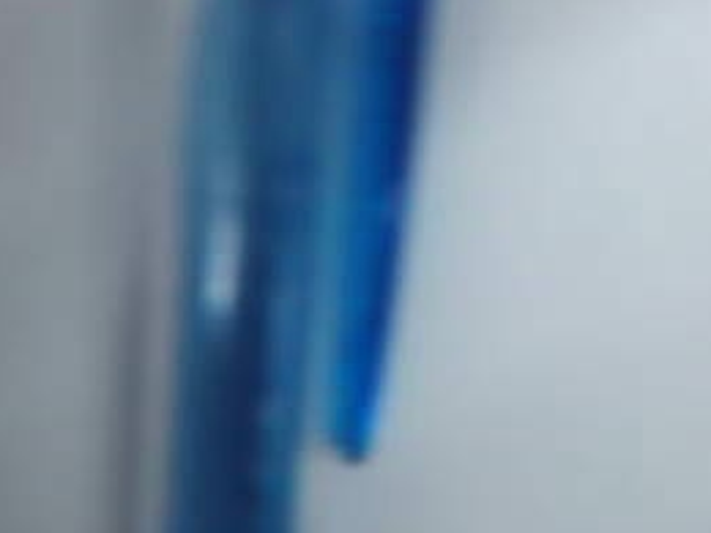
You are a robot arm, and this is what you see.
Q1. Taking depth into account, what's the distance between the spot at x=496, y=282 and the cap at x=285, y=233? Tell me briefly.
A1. The distance is about 1.6 cm.

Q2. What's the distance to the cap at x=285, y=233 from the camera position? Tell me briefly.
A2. It's roughly 8.2 cm from the lens.

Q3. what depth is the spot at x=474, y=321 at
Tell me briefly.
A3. I'd estimate 8.8 cm.

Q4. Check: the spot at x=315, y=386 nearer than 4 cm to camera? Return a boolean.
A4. False

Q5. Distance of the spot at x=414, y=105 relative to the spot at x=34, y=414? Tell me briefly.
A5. Just about 3.6 cm.

